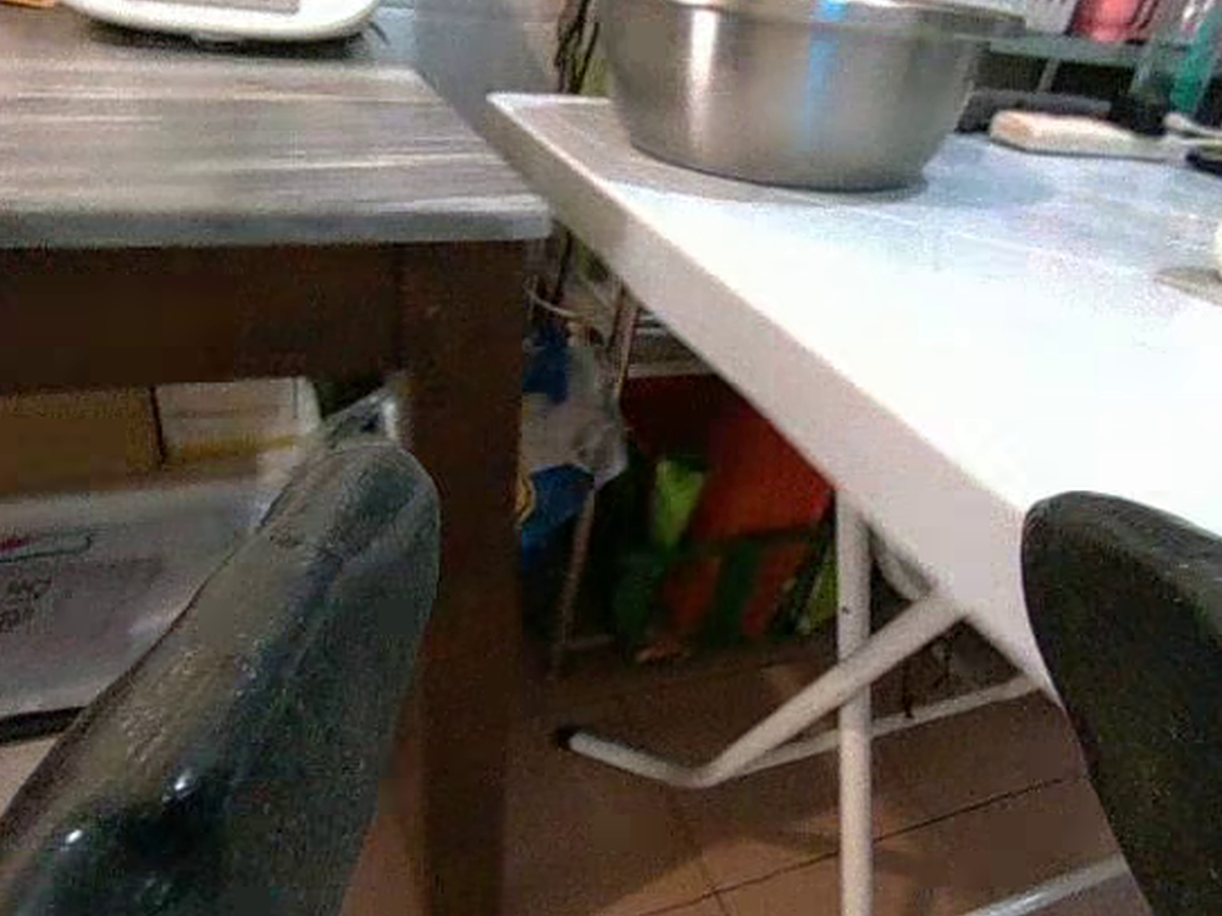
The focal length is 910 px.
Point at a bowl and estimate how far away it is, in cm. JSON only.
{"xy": [759, 82], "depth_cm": 48.8}
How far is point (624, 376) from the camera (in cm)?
92.1
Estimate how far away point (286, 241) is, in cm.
39.3
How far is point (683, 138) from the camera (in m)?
0.529
